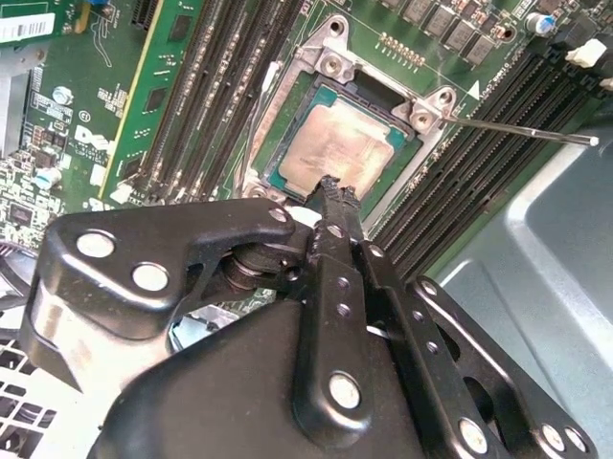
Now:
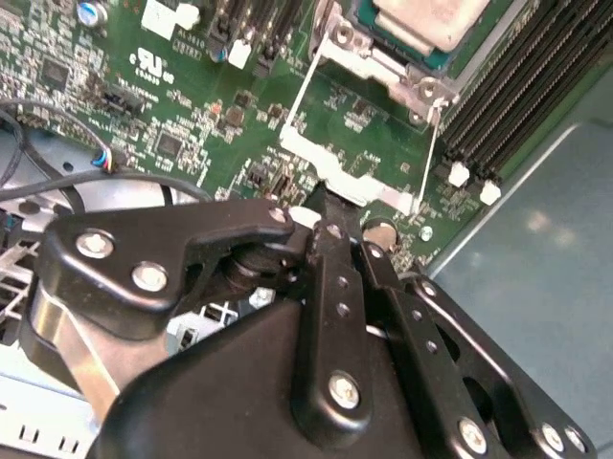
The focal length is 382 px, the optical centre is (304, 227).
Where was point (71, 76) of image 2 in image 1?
[34, 215]
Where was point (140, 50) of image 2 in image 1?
[91, 198]
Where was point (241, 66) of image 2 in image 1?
hidden
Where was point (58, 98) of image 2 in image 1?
[25, 230]
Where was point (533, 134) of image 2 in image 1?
[438, 260]
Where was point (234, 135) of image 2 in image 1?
hidden
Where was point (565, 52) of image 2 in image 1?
[456, 203]
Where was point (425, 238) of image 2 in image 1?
hidden
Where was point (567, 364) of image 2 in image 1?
out of view
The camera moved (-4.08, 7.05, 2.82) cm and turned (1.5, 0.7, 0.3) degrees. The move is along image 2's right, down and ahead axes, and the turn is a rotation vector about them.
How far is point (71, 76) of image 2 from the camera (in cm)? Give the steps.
In image 1: (34, 215)
Lens distortion: small
Corrected for the turn = (34, 215) rotated by (-1.5, -0.7, -0.3) degrees = (27, 226)
Parallax in y = 226 - 76 = 150 px
Pixels from centre = 226 - 227 = -1 px
Depth = (focal length · move down - pixels from centre · move ahead) / parallax = (382 · 7.05 - (-1) · 2.82) / 150 = (2693.1 - (-2.82)) / 150 = 2695.92 / 150 = 18.0 cm
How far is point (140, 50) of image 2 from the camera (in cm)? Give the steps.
In image 1: (91, 198)
Lens distortion: small
Corrected for the turn = (91, 198) rotated by (-1.5, -0.7, -0.3) degrees = (85, 209)
Parallax in y = 209 - 50 = 159 px
Pixels from centre = 209 - 227 = -18 px
Depth = (focal length · move down - pixels from centre · move ahead) / parallax = (382 · 7.05 - (-18) · 2.82) / 159 = (2693.1 - (-50.76)) / 159 = 2743.86 / 159 = 17.3 cm
